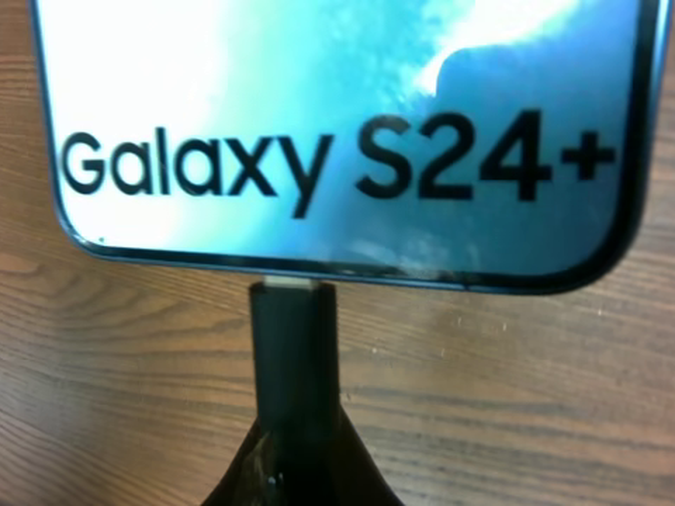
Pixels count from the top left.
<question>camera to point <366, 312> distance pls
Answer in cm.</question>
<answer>about 25.7 centimetres</answer>
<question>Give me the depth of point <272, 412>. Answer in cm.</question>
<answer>about 6.7 centimetres</answer>
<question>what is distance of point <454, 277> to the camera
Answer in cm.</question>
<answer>about 5.1 centimetres</answer>
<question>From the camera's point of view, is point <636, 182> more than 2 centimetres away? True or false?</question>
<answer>true</answer>
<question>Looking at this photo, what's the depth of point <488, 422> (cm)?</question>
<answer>about 23.5 centimetres</answer>
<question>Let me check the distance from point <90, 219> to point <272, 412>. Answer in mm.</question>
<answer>about 38 millimetres</answer>
